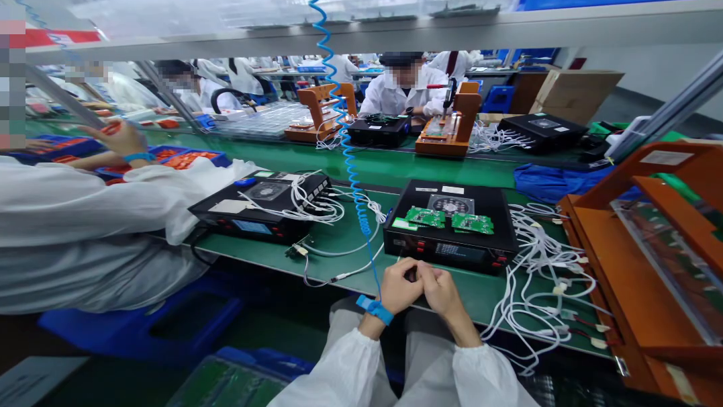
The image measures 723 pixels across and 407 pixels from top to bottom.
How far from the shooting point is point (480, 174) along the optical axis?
0.920m

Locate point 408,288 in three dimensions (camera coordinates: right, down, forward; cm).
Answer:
(8.3, 19.1, 36.7)

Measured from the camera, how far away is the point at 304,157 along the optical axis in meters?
1.196

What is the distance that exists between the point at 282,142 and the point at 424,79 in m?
0.842

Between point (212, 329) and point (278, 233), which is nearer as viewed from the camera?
point (278, 233)

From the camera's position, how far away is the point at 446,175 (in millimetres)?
1018

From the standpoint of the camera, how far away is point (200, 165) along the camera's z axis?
77.2 centimetres

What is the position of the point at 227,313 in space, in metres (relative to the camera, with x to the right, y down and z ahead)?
(-0.579, 0.633, 1.058)

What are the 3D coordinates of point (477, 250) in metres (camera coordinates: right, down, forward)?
(0.218, 0.116, 0.373)

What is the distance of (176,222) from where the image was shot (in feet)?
1.980

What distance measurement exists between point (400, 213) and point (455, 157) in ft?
1.839

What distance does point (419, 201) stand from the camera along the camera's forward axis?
45.4cm

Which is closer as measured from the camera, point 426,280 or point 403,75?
point 426,280

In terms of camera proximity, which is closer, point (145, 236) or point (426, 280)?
point (426, 280)

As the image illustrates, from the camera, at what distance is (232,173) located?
74.9cm

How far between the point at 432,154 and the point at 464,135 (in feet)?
0.501

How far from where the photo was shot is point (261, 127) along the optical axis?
109.5 cm

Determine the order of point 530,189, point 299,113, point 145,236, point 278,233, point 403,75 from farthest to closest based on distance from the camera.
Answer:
point 299,113
point 403,75
point 145,236
point 530,189
point 278,233

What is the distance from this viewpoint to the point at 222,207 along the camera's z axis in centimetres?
53.4

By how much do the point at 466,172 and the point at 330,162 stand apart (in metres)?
0.730

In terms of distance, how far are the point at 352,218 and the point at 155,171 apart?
1.835ft

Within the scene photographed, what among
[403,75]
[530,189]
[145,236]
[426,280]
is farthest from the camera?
[403,75]

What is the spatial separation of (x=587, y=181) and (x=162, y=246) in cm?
139.2
